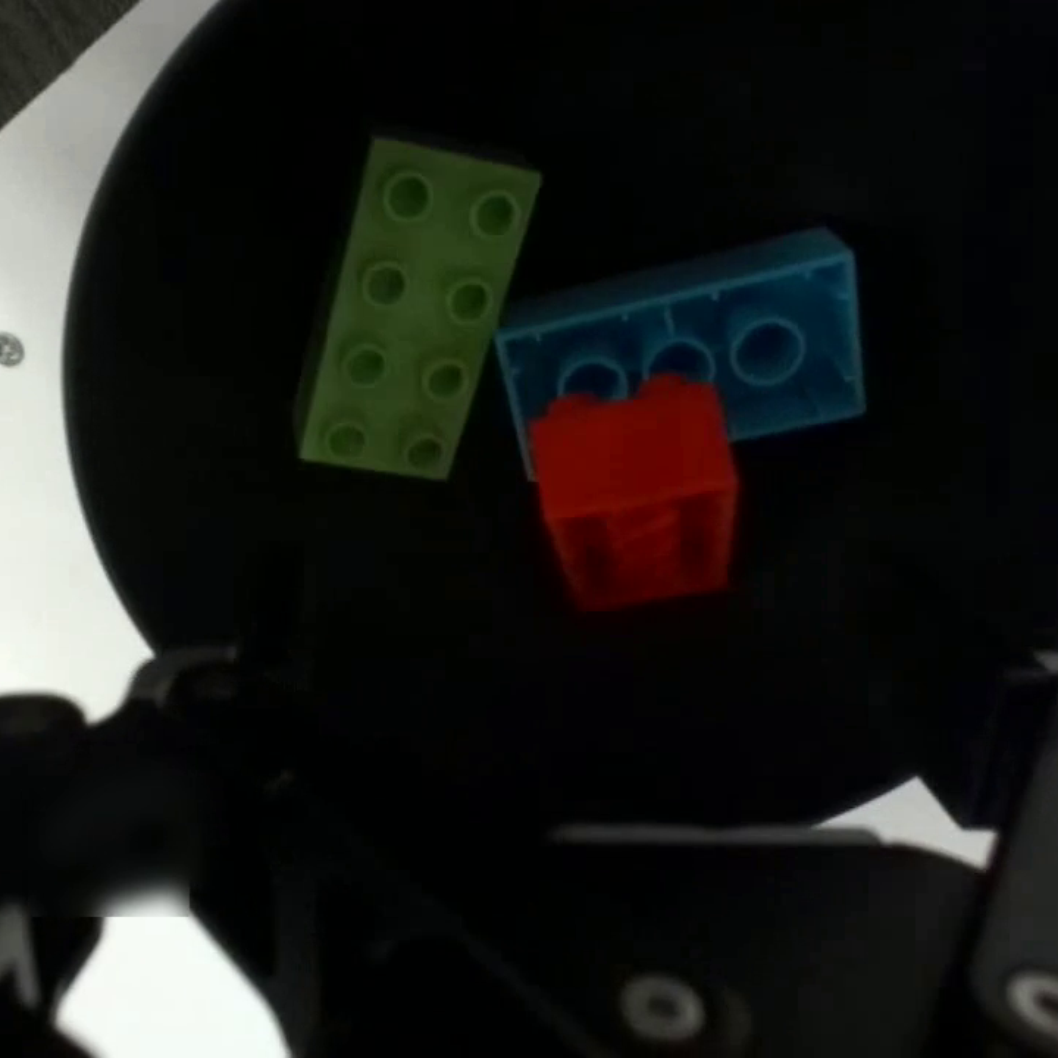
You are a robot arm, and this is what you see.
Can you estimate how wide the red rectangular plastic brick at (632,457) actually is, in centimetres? 3.2 cm
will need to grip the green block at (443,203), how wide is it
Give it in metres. About 0.029 m, judging by the image.
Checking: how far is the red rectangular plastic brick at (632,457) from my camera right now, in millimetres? I'd estimate 184 mm.
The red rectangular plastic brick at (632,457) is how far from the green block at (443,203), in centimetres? I'd say 5.4 cm.
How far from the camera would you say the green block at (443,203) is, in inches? The depth is 7.1 in.
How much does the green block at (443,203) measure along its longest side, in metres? Around 0.058 m long.
